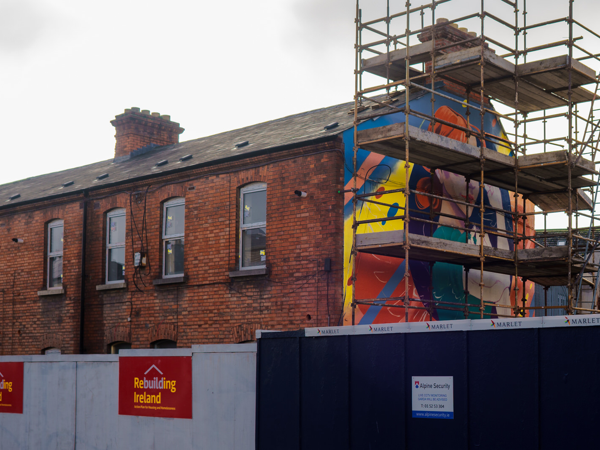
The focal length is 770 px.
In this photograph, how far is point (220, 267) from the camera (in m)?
15.8

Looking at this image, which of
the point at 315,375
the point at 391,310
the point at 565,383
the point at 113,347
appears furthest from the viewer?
the point at 113,347

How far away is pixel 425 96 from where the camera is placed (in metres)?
15.6

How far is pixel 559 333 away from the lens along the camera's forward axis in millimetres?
8324

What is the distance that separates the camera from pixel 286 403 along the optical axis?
34.5ft

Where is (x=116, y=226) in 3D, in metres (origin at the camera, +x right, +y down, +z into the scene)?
(-4.46, 0.05, 18.54)

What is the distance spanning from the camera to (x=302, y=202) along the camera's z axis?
14556mm

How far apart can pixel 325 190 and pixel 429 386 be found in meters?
5.71

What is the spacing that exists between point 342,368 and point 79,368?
6.04 metres

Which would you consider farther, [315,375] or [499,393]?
[315,375]

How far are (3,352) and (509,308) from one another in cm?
1317

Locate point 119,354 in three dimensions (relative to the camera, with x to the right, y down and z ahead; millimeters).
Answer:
(-3134, 2244, 13221)

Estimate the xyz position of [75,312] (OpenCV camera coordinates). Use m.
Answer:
(-5.50, 2.16, 18.72)

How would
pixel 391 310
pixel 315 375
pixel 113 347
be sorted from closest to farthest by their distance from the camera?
pixel 315 375 → pixel 391 310 → pixel 113 347

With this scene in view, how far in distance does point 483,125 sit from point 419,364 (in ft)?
21.3

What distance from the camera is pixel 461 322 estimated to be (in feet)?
29.6

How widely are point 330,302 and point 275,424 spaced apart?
3573 mm

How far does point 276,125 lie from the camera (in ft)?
60.3

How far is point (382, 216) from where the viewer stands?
47.7 feet

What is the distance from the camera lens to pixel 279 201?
1497 cm

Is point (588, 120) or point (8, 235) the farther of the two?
point (8, 235)

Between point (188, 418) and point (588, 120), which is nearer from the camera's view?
point (188, 418)

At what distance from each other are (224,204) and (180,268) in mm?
2019
